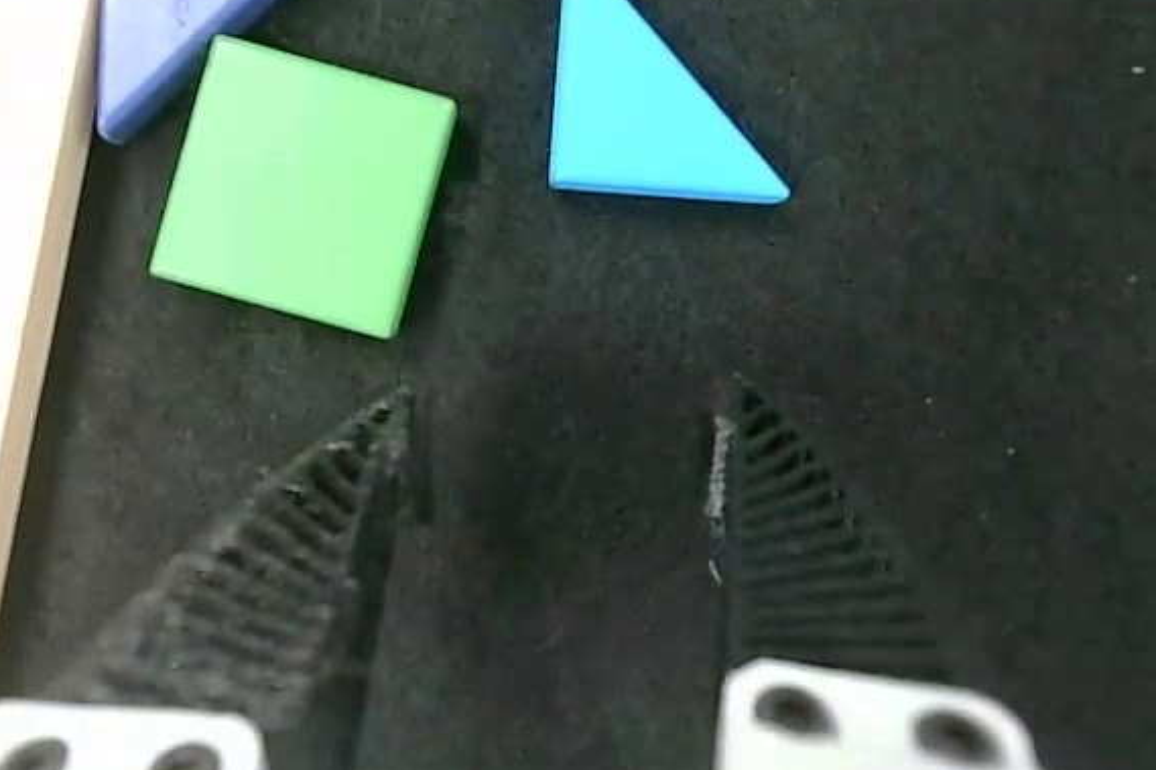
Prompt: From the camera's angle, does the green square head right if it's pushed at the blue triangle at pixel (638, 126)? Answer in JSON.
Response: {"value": "yes"}

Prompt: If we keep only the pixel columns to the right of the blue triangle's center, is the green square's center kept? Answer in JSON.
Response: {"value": "no"}

